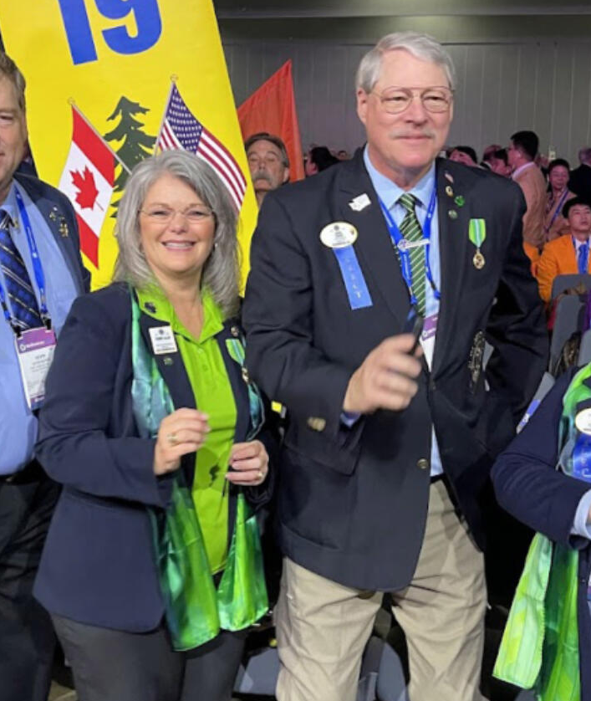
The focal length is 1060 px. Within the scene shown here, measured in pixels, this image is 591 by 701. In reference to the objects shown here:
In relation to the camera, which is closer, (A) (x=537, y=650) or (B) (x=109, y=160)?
(A) (x=537, y=650)

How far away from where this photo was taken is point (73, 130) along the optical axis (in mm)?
3297

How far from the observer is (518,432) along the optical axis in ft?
6.84

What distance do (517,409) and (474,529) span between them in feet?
0.91

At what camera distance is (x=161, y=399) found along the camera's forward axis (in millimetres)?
1829

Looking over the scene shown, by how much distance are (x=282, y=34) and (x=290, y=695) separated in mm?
18683

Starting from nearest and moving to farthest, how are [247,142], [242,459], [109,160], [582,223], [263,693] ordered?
[242,459] < [263,693] < [109,160] < [247,142] < [582,223]

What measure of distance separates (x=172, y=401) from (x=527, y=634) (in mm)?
739

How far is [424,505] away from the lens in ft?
6.48

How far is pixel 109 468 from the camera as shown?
1.72m

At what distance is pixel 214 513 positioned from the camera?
6.31 ft

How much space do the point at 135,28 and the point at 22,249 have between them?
1.36m

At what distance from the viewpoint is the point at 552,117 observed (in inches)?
793

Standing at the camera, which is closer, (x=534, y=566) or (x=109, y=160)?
(x=534, y=566)

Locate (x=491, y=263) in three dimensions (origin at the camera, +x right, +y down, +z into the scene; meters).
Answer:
(0.38, -0.17, 2.06)

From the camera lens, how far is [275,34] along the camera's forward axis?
19.7m

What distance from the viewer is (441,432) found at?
1977 millimetres

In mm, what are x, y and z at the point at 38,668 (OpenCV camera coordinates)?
(-555, 686, 2284)

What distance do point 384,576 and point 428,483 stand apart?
0.19 meters

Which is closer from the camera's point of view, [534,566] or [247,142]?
[534,566]

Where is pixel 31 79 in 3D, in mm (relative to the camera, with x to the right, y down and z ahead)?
(-828, -850, 3286)

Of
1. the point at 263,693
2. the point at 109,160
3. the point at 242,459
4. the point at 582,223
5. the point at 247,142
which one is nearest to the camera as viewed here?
the point at 242,459

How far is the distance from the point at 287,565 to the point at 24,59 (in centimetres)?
194
